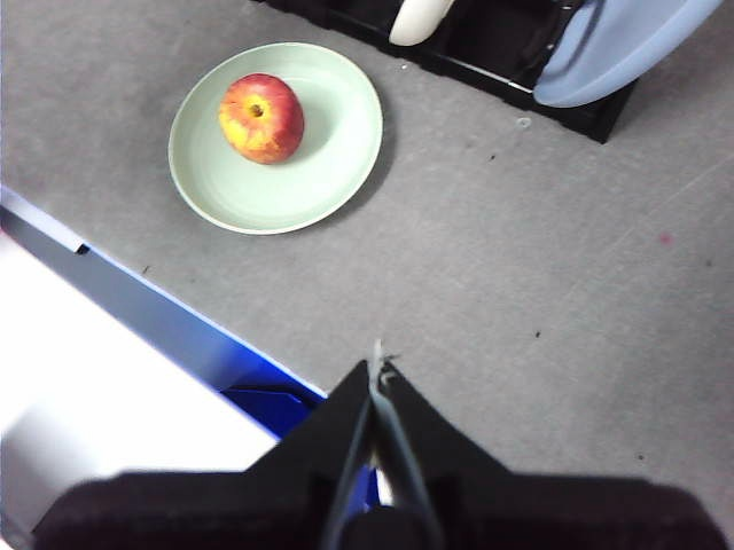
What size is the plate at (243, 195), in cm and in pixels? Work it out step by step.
True span ~ 19.8 cm
Edge pixels: (170, 138), (381, 138)
Apparent span = 381 - 170 = 211 px
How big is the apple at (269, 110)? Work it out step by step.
True span ~ 6.9 cm
Edge pixels: (233, 147), (291, 89)
Apparent span = sqrt((291 - 233)**2 + (147 - 89)**2) = 82 px
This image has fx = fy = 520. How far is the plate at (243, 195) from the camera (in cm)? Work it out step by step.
Distance = focal length * true span / apparent span = 520 * 19.8 / 211 = 48.8 cm
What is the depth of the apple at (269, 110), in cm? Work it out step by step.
Distance = focal length * true span / apparent span = 520 * 6.9 / 82 = 43.8 cm
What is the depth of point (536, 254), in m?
0.44
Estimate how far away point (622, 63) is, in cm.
33.5
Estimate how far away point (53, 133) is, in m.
0.53
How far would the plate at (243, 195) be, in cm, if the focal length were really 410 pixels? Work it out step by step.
Distance = focal length * true span / apparent span = 410 * 19.8 / 211 = 38.5 cm
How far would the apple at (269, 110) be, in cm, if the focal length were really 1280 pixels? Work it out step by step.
Distance = focal length * true span / apparent span = 1280 * 6.9 / 82 = 107.7 cm
